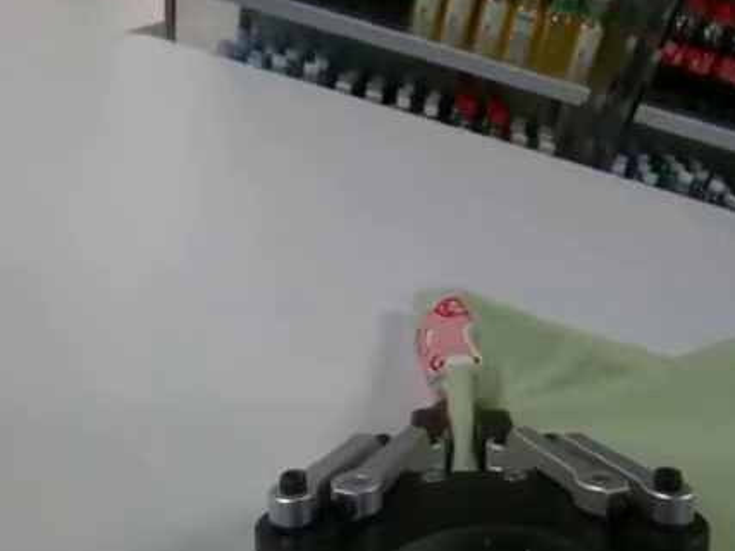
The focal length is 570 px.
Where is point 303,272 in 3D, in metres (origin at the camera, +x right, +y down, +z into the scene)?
(-0.033, -0.001, 0.309)

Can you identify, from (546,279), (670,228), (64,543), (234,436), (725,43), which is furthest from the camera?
(725,43)

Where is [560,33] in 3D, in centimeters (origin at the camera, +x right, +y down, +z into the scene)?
(41.9, -52.5, 118.8)

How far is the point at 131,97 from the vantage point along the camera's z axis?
0.44m

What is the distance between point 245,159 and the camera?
399 millimetres

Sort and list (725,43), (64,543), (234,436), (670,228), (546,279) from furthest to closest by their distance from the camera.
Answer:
(725,43)
(670,228)
(546,279)
(234,436)
(64,543)

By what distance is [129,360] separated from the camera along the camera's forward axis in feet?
0.78

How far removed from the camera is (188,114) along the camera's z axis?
435 millimetres

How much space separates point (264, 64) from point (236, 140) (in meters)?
1.00

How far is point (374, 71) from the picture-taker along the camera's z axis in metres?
1.47

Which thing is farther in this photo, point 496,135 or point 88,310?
point 496,135

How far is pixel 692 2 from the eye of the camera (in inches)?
44.05

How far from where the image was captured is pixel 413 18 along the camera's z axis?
48.09 inches

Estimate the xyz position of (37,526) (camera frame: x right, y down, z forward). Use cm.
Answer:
(-9.9, 7.5, 18.1)

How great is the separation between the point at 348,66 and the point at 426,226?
1.18 meters

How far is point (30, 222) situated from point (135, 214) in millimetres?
47

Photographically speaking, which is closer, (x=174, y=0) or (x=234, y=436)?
(x=234, y=436)

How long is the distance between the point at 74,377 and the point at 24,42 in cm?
37.1

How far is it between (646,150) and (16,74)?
1417 millimetres

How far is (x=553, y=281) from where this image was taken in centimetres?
36.0

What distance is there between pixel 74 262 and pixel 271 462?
141 mm

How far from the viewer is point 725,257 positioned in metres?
0.45

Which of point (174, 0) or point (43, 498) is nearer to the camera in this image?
point (43, 498)
